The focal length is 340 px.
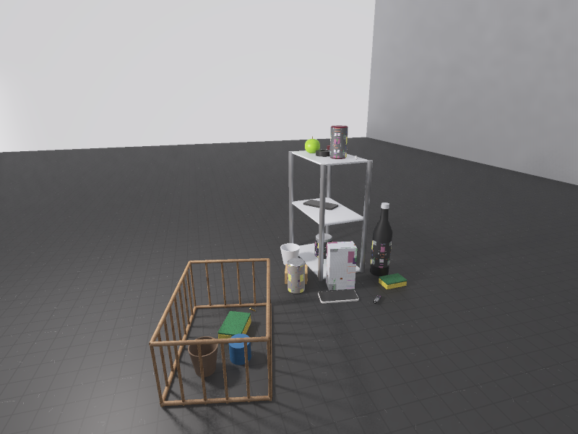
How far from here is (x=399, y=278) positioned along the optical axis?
1315 mm

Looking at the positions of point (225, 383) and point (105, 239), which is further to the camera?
point (105, 239)

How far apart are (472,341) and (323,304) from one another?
1.551 ft

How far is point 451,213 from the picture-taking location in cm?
211.2

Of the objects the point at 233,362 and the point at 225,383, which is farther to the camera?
the point at 233,362

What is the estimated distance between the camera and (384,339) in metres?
1.027

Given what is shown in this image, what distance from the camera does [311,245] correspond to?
5.461ft

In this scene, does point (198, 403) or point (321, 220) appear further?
point (321, 220)

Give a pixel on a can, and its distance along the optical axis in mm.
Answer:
[338, 142], 1279 mm

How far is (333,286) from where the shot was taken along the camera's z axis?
128.6 cm

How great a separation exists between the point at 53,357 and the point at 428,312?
3.839 ft

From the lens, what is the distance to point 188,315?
1074mm

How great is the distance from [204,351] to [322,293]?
489 millimetres

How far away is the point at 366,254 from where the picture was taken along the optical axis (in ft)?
5.189

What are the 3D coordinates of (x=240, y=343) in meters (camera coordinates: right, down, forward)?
(-0.133, 0.350, 0.932)

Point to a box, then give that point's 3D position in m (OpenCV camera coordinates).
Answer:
(341, 265), at (0.195, 0.182, 1.258)

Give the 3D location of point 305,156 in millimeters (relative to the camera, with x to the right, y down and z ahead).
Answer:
(66, -244, 1366)

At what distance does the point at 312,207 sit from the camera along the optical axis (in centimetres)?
149.1

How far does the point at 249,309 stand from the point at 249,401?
1.241 ft

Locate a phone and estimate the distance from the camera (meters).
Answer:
(338, 296), 1.237 meters
